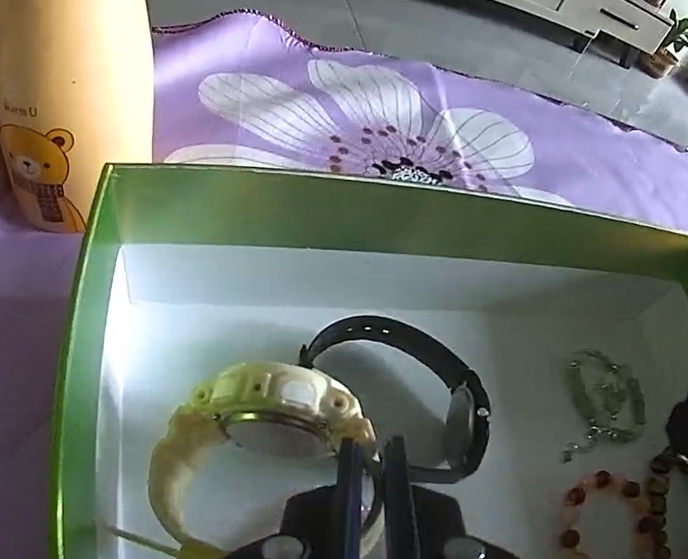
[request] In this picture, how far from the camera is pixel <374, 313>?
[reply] Around 21 cm
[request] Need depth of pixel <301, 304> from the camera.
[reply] Around 20 cm
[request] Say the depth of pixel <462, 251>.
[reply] Around 19 cm
